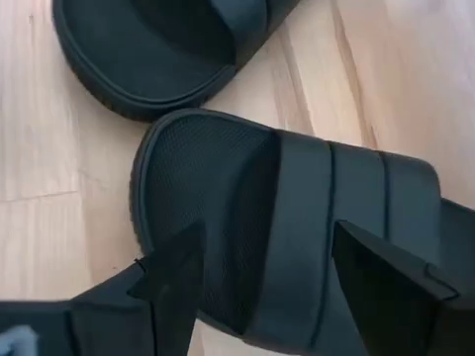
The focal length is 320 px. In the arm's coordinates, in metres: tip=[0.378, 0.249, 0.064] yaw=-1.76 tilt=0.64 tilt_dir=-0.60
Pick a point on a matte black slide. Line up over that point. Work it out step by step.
Matte black slide: pixel (237, 174)
Spot straight below the gripper: (246, 237)
Error right in the image: about -0.002 m
Error up in the image: about 0.029 m
Image right, in the arm's axes = (cos(yaw), sin(yaw)) = (cos(-1.76), sin(-1.76)) = (-0.188, -0.982)
Image up, in the arm's axes = (-sin(yaw), cos(yaw)) = (0.982, -0.188)
Move = error right * image right + error up * image up = -0.002 * (-0.188, -0.982) + 0.029 * (0.982, -0.188) = (0.029, -0.003) m
Goal = tip + move = (0.378, 0.249) + (0.029, -0.003) = (0.407, 0.246) m
Distance to move = sqrt(0.029^2 + (-0.003)^2) = 0.029 m
Lined up already (within 0.02 m)? 0.029 >= 0.02, so no
